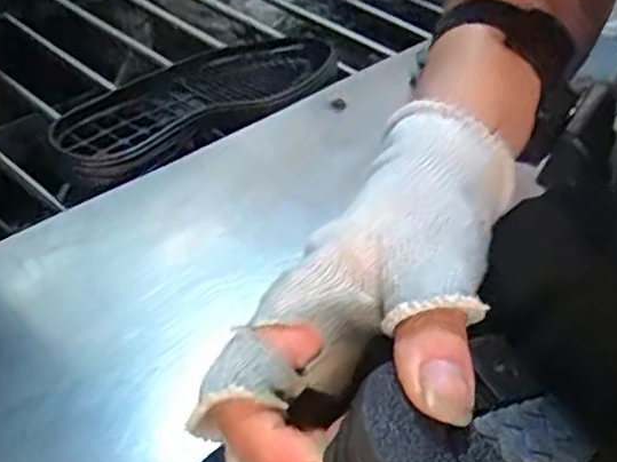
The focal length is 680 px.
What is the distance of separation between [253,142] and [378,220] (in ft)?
1.022

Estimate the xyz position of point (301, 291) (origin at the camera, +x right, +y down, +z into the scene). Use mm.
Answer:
(-2, 22, 240)

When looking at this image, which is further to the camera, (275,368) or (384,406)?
(275,368)

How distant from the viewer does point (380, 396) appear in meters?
0.191

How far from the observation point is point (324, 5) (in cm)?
108.1

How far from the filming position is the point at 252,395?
20.2 cm

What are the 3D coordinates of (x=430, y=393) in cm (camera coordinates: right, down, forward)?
(3.5, 4.7, 19.0)

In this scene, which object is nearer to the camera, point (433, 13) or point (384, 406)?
point (384, 406)

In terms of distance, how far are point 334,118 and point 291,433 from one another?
1.349 feet

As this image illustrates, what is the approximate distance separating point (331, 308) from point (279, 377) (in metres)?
0.032

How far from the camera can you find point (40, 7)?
0.942 meters

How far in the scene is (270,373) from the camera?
0.214 metres

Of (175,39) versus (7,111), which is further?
(175,39)

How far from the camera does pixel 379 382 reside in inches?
7.70

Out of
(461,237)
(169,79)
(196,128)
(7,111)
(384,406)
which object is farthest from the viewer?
(7,111)

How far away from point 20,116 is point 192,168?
492 mm

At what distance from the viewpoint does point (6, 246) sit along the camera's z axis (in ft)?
1.379

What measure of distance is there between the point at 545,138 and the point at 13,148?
2.483 ft

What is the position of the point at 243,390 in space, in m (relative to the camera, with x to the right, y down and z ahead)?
(-0.020, 0.049, 0.202)

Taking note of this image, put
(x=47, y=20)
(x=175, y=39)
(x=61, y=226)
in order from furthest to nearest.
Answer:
1. (x=175, y=39)
2. (x=47, y=20)
3. (x=61, y=226)

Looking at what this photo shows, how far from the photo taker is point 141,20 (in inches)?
41.49

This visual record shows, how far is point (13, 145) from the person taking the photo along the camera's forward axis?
0.916m

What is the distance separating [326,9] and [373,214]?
0.896m
